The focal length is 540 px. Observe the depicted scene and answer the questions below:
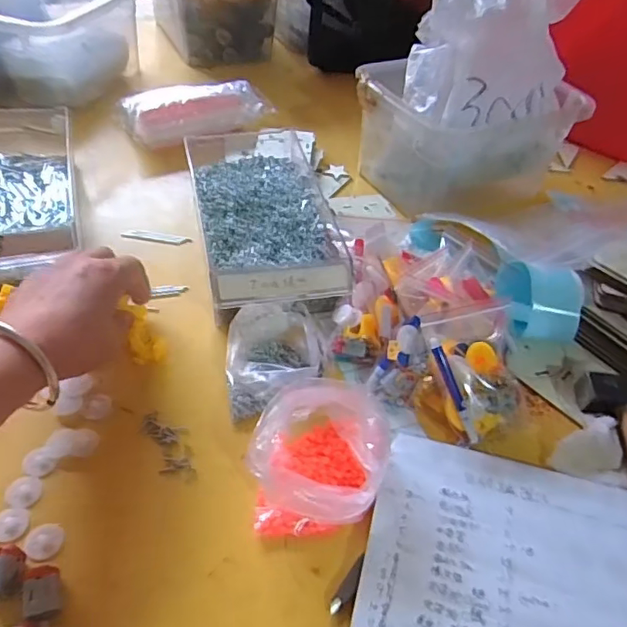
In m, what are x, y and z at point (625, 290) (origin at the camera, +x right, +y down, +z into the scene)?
(0.268, -0.020, 0.463)

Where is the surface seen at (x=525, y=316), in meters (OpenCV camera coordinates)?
(0.186, 0.003, 0.473)

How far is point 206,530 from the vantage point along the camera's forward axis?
0.358 m

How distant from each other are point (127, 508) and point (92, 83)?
1.976 feet

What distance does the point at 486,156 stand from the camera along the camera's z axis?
58.5cm

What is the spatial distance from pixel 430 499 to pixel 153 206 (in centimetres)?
46.5

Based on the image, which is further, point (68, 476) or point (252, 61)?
point (252, 61)

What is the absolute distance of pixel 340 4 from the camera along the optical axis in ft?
2.840

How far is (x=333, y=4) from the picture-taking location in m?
0.863

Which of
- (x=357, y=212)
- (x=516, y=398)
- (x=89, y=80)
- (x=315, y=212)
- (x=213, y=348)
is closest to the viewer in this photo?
(x=516, y=398)

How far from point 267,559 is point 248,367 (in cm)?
13.8

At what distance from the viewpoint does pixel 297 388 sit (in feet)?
1.234

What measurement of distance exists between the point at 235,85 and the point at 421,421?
529 millimetres

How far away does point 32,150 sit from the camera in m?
0.642

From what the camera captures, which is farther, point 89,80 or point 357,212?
point 89,80

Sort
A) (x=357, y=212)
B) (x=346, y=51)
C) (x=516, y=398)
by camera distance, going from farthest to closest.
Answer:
(x=346, y=51), (x=357, y=212), (x=516, y=398)

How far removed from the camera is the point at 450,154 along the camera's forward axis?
0.572 meters

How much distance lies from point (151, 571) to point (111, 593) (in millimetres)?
25

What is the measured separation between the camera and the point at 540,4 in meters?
0.524

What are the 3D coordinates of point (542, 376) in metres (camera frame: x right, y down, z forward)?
(0.204, 0.056, 0.481)

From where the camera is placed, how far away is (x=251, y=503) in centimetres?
37.3

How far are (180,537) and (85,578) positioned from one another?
0.059 m

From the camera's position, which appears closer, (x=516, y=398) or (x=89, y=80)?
(x=516, y=398)
